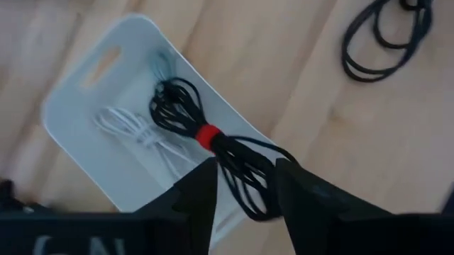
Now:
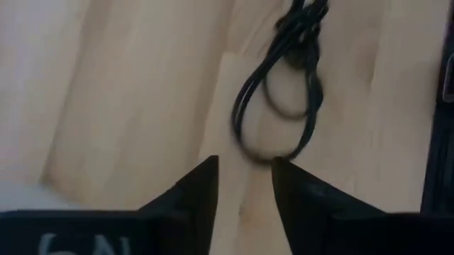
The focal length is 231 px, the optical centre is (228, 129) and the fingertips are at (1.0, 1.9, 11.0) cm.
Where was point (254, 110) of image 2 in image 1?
[359, 40]
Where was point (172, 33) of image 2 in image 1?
out of view
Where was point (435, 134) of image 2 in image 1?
out of view
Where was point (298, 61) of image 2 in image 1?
[410, 3]
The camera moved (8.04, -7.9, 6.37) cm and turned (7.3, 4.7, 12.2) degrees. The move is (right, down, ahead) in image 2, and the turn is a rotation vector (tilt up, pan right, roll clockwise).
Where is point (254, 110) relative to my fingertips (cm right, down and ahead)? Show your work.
In image 1: (359, 40)
Lens distortion: small
With the camera's turn undone = (359, 40) rotated by (-7.3, -4.7, -12.2) degrees = (313, 54)
Disparity in x = 313 - 254 = 59 px
Pixels from centre = 313 - 228 = 85 px
Depth = (focal length · move right - pixels from centre · move ahead) / disparity = (231 · 8.04 - 85 · 6.37) / 59 = (1857.24 - 541.45) / 59 = 1315.79 / 59 = 22.3 cm
Right of the camera = (x - centre x) · depth / focal length = (254 - 228) · 22.3 / 231 = 2.5 cm
Down from the camera = (y - centre y) · depth / focal length = (110 - 129) · 22.3 / 231 = -1.8 cm
From the fingertips = (right, down, depth) - fingertips = (2.5, -1.8, 22.3) - (1.0, 1.9, 11.0) = (1.5, -3.7, 11.3) cm
Would the fingertips close on that exact spot? no
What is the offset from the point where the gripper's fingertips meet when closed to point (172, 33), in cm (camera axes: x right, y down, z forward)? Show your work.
In image 1: out of view, so can't triangulate
Depth by eye ≈ 22.4 cm
Right of the camera ≈ -5.6 cm
Down from the camera ≈ -9.4 cm
From the fingertips = (right, down, depth) - fingertips = (-5.6, -9.4, 22.4) - (1.0, 1.9, 11.0) = (-6.6, -11.3, 11.4) cm
Would the fingertips close on that exact spot? no
